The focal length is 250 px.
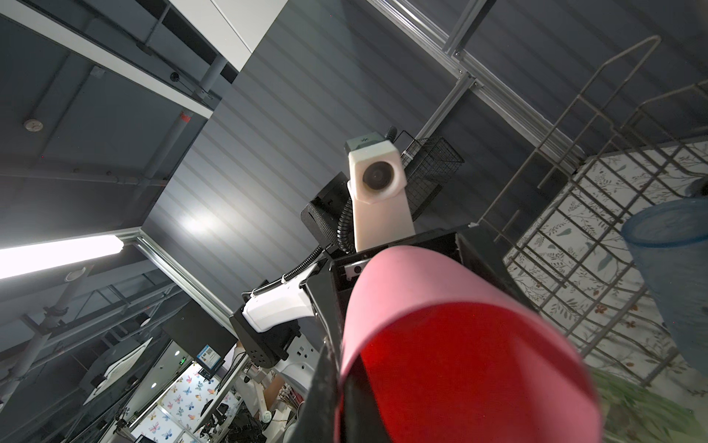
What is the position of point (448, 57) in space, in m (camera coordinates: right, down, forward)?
(0.309, -0.422, 0.706)

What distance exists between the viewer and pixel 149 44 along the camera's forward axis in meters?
2.01

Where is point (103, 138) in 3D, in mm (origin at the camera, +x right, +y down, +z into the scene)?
(-2178, -665, 2268)

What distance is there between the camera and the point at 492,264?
0.15 meters

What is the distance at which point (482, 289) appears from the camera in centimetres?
7.8

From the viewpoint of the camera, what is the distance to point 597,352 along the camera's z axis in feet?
1.16

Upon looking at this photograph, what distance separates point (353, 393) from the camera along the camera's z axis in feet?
0.22

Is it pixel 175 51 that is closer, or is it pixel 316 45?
pixel 316 45

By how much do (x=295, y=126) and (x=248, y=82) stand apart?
19.3 cm

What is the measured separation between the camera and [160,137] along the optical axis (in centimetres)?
240.2

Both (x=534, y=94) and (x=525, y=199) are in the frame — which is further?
(x=525, y=199)

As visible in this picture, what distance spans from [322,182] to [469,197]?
454 millimetres

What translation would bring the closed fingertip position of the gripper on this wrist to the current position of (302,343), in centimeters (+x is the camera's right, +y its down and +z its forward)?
(-7.7, 18.9, 40.3)

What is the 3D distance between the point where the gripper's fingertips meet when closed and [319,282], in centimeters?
8.0

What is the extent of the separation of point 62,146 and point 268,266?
2694mm

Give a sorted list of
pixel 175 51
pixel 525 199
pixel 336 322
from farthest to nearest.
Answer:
1. pixel 175 51
2. pixel 525 199
3. pixel 336 322

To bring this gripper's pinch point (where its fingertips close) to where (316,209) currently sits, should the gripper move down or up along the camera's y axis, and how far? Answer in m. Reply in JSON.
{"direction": "up", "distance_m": 0.057}

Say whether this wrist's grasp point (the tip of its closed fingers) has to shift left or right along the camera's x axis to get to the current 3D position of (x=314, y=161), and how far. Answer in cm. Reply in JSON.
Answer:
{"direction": "left", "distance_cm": 8.1}

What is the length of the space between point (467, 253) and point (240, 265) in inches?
30.67

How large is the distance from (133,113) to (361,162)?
2953mm

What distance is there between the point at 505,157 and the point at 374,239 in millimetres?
733

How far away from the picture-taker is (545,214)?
65.1 cm

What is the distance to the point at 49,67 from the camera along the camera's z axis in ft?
6.17

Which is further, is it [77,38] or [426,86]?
[77,38]

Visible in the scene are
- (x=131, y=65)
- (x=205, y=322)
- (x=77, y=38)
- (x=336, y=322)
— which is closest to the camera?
(x=336, y=322)

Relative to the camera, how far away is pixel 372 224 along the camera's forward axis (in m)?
0.19

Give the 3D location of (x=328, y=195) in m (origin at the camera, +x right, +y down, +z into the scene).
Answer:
(-0.014, -0.020, 0.258)
